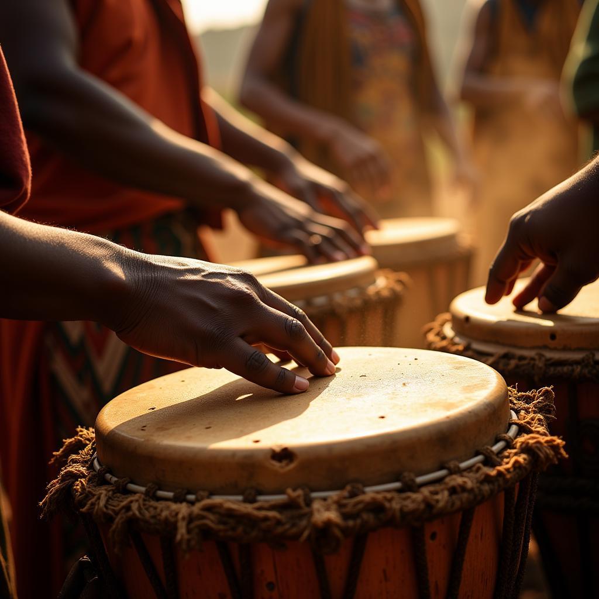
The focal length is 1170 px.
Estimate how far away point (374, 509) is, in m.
0.970
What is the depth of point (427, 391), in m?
1.067
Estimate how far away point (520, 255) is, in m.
1.284
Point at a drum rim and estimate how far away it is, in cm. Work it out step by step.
Pixel: (322, 495)
Endpoints: (109, 483), (517, 435)
Size in pixels = sqrt((517 - 109)**2 + (483 - 435)**2) = 411 px
Real size ~ 35.1 cm
Distance = focal length * real size / size in pixels = 1170 * 35.1 / 411 = 99.9 cm
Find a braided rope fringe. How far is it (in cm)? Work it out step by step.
Pixel: (299, 502)
Endpoints: (44, 513), (562, 455)
Size in pixels = sqrt((562 - 44)**2 + (513 - 455)**2) = 521 px
Real size ~ 43.8 cm
Distance = focal length * real size / size in pixels = 1170 * 43.8 / 521 = 98.4 cm
